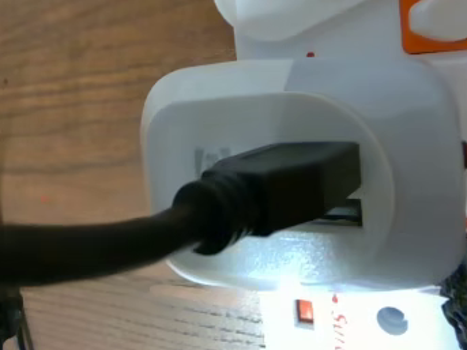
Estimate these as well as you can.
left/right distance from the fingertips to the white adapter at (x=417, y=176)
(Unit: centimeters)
Roughly 3.5 centimeters to the right.
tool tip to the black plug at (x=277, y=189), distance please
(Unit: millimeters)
It's 51 millimeters.
